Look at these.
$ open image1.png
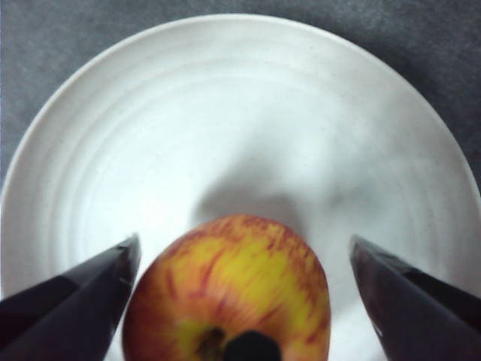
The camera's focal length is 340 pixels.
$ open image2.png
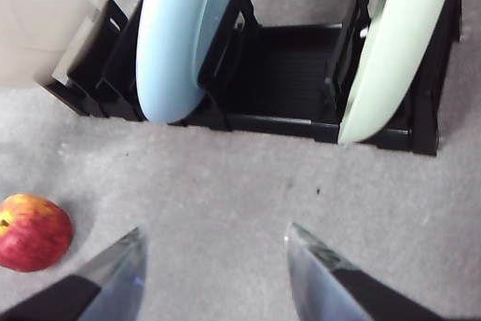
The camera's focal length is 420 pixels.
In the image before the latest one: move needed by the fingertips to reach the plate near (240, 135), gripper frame left: 0.002 m, then up: 0.034 m, then forward: 0.040 m
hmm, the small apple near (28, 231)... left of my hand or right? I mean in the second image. left
